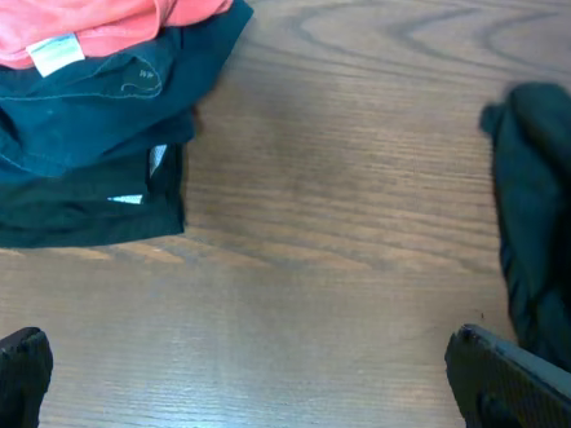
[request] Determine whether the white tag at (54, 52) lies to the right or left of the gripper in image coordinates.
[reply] left
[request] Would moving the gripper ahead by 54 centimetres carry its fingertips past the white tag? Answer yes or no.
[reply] yes
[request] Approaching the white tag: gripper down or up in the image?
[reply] up
